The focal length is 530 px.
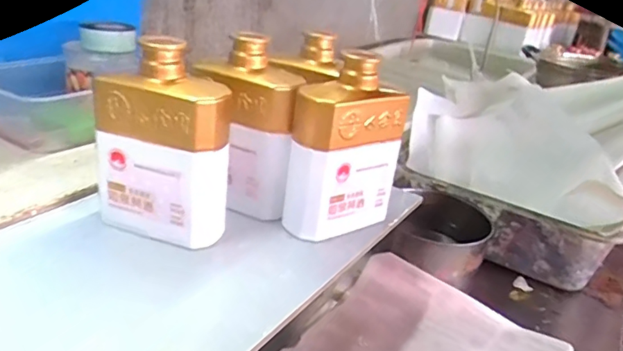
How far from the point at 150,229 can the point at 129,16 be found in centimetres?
44.1

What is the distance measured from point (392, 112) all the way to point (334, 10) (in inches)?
28.58

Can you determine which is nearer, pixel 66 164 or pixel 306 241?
pixel 306 241

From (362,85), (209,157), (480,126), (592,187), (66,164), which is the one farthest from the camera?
(480,126)

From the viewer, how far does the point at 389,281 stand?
0.609 metres

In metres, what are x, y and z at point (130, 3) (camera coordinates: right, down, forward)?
(-0.263, -0.251, 0.769)

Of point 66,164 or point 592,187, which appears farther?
point 592,187

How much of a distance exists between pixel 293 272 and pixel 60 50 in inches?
16.08

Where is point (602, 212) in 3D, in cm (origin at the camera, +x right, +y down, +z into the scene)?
(40.6, 5.2, 73.9)

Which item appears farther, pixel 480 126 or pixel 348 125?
pixel 480 126

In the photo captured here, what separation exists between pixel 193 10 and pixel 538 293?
670 mm

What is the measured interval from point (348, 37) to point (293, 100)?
717 mm

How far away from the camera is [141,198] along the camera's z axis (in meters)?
0.444

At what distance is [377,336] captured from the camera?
0.557 metres

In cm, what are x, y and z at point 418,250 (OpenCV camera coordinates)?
(12.2, 8.5, 60.1)

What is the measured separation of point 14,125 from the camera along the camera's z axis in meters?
0.595

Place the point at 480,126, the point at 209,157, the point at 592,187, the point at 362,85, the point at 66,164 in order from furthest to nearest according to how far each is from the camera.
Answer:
the point at 480,126 → the point at 592,187 → the point at 66,164 → the point at 362,85 → the point at 209,157

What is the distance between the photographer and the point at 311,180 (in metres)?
0.456

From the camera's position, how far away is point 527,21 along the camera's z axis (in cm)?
185.4

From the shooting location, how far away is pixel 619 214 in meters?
0.708

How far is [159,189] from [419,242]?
0.982ft

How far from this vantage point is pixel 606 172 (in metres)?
0.654

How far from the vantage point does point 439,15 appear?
6.084ft
